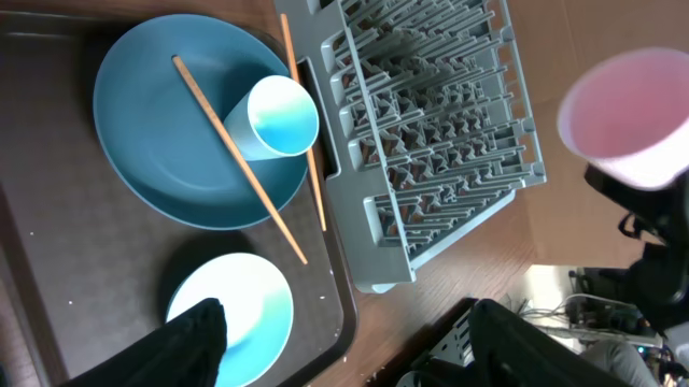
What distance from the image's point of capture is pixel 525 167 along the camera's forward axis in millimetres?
739

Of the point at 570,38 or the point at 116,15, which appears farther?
the point at 570,38

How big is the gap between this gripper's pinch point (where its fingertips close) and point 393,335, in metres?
0.46

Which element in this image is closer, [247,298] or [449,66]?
[247,298]

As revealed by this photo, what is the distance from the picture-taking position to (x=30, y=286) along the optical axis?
0.26 m

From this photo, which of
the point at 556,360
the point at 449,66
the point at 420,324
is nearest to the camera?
the point at 556,360

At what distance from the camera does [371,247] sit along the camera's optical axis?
1.427 ft

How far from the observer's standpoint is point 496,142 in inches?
29.57

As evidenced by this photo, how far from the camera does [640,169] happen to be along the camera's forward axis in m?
0.22

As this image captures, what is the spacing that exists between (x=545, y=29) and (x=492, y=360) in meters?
0.89

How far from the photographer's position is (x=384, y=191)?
0.40 meters

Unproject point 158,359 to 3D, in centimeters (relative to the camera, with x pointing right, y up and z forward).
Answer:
(-3.8, -3.4, 7.0)

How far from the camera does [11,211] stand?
25.9 centimetres

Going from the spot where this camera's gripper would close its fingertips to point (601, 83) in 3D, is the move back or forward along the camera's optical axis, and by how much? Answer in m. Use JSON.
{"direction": "forward", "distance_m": 0.136}

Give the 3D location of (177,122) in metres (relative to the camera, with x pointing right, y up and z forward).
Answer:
(-0.167, 0.071, 0.342)

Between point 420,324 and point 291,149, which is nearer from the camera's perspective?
point 291,149

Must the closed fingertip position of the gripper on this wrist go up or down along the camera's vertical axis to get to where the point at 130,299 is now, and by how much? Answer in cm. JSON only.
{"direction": "down", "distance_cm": 5.8}

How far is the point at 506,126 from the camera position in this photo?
73.5 cm

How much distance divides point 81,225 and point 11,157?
0.07 meters

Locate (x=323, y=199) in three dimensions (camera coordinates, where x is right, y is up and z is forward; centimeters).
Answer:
(-3.0, -0.7, 44.9)

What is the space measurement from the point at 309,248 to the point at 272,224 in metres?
0.06

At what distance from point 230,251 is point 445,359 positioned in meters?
0.38

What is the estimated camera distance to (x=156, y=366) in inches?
2.73

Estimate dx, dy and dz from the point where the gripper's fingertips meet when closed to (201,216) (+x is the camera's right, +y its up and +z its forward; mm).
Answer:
(-133, 13, 227)

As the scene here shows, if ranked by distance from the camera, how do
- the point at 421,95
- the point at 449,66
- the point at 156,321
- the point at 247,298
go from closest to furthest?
the point at 156,321, the point at 247,298, the point at 421,95, the point at 449,66

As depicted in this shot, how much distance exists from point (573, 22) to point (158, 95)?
81.0cm

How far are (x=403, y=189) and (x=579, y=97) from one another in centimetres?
30.4
